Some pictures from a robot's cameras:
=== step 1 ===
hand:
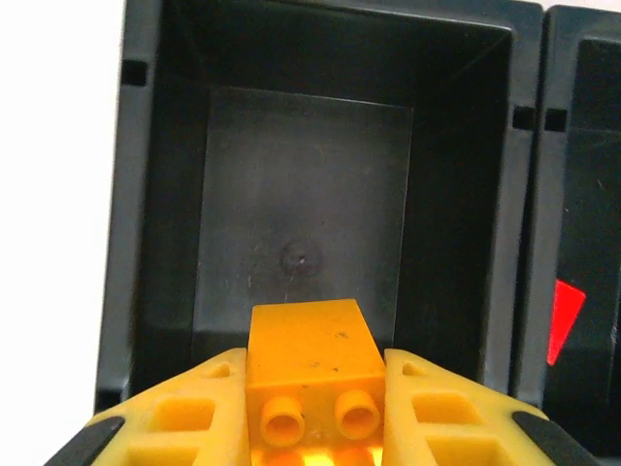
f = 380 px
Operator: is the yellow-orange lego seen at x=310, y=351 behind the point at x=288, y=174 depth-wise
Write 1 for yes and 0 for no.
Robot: 0
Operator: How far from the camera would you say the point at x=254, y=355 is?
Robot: 8.6 centimeters
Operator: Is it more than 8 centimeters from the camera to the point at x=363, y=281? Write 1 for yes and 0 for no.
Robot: 1
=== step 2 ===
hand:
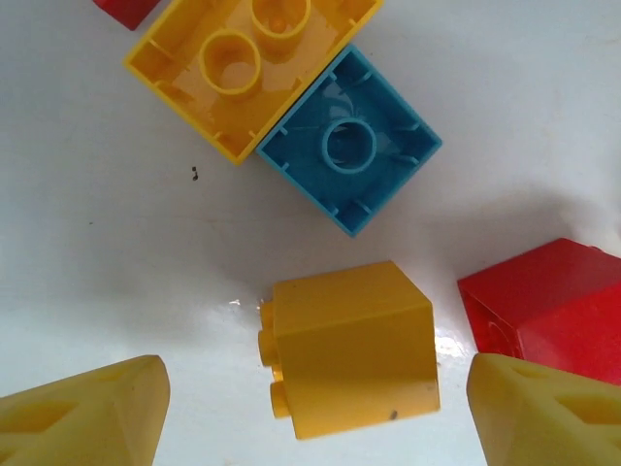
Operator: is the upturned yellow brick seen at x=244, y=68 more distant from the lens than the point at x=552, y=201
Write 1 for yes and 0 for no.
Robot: 0
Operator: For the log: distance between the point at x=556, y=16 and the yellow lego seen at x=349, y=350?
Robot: 10.9 centimeters
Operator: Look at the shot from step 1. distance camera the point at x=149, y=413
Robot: 6.5 centimeters
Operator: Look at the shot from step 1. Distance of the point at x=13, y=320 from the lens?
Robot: 17.5 centimeters
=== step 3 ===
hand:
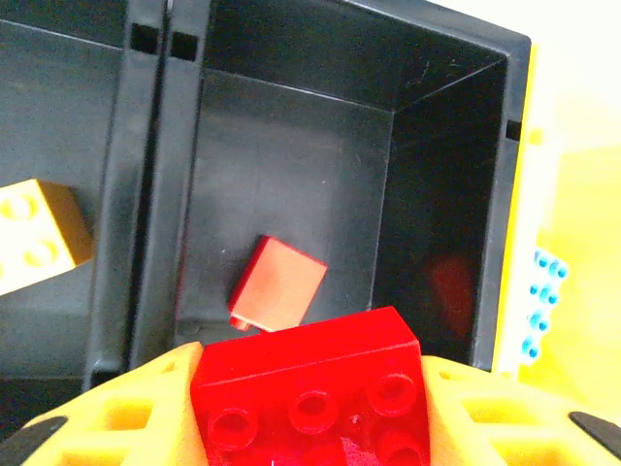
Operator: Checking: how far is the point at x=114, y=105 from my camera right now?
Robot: 9.6 centimeters
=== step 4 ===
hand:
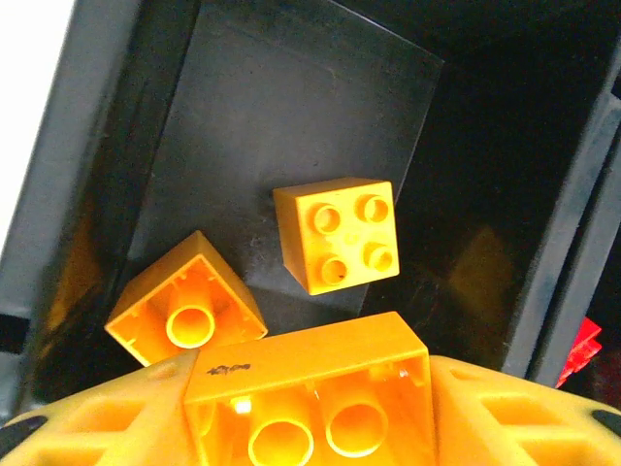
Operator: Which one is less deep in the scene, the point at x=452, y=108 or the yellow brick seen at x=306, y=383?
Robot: the yellow brick seen at x=306, y=383
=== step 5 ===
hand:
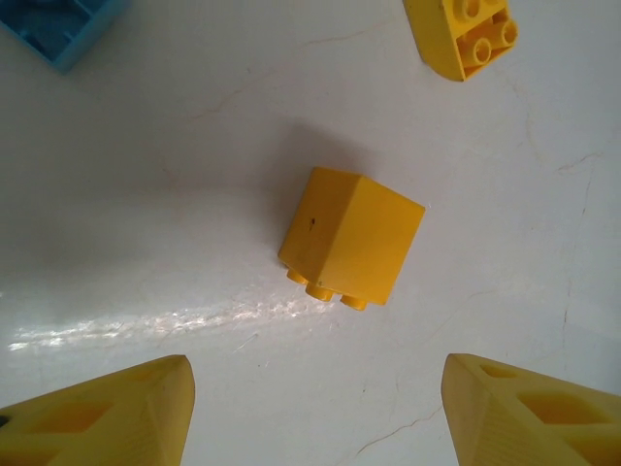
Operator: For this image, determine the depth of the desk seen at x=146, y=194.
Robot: 12.1 centimeters
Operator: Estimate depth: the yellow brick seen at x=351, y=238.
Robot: 12.3 centimeters
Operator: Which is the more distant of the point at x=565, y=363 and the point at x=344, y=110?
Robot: the point at x=565, y=363
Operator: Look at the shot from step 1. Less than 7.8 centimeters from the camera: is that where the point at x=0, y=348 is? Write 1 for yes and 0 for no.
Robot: 0
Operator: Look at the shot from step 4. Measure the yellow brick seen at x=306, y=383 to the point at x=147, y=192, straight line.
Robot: 9.7 centimeters
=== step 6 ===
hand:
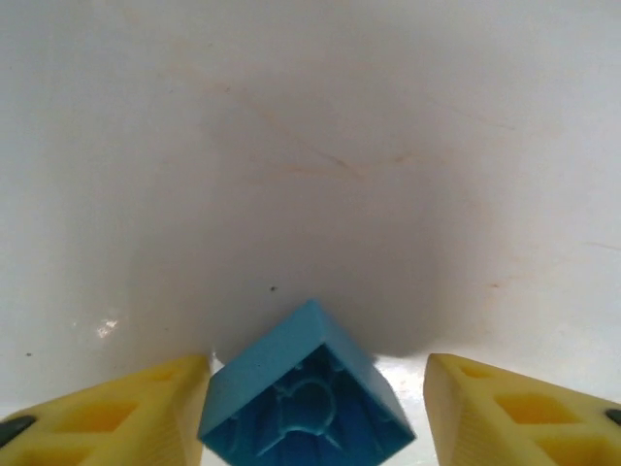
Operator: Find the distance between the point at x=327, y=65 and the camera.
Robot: 8.0 centimeters
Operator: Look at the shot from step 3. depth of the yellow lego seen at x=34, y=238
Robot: 12.4 centimeters
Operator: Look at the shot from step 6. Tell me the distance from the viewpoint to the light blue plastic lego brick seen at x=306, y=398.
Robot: 8.4 centimeters
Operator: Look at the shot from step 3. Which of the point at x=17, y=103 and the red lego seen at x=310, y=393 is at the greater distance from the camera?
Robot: the point at x=17, y=103
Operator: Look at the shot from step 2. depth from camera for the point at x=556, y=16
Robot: 10.7 centimeters
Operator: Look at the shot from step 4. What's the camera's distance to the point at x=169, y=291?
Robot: 12.1 centimeters
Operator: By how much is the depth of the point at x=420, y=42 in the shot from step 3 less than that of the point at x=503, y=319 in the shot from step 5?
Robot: 9.5 centimeters
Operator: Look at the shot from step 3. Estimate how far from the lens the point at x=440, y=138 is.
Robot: 16.4 centimeters
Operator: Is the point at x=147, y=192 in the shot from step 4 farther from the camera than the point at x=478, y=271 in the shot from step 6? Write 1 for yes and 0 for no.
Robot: 1
